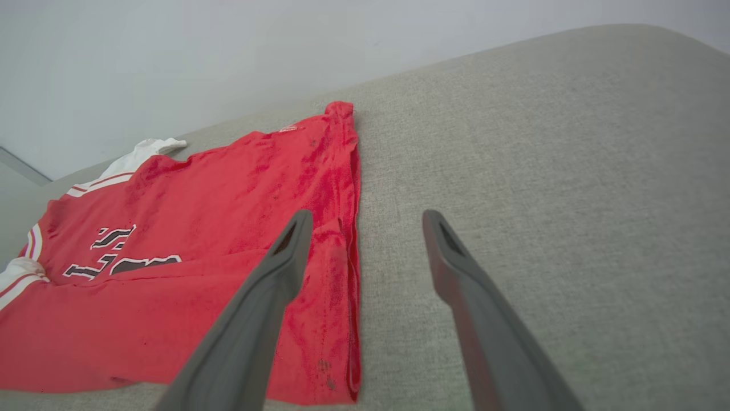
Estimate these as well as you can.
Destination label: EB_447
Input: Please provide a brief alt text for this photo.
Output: Red garment on a grey surface
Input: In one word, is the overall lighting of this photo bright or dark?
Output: Bright
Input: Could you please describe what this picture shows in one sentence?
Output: A red garment with white sections and dark lettering lies on a grey surface, with two grey gripper fingers in the foreground.
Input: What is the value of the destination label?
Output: The destination label is EB_447.
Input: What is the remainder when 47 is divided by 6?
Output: The remainder is 5
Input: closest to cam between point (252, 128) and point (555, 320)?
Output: Comparing how far point (252, 128) and point (555, 320) are from the camera, the nearer is point (555, 320).
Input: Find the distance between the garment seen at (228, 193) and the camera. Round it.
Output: The range from the camera to the garment seen at (228, 193) is 25 centimeters.
